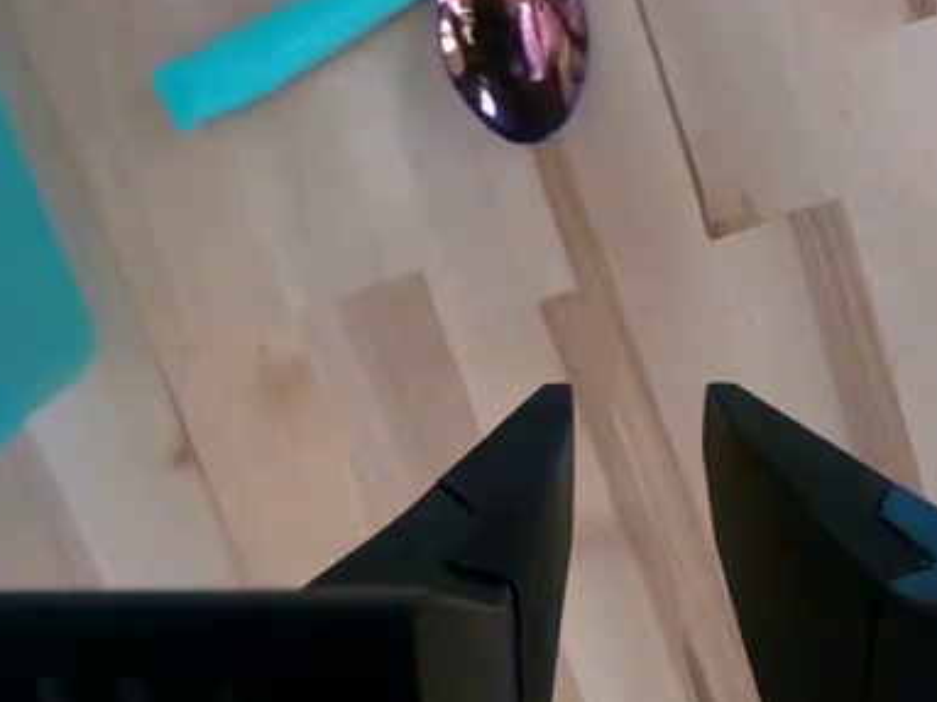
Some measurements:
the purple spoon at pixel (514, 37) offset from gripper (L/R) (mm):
left by 30
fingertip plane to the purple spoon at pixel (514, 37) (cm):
13.9
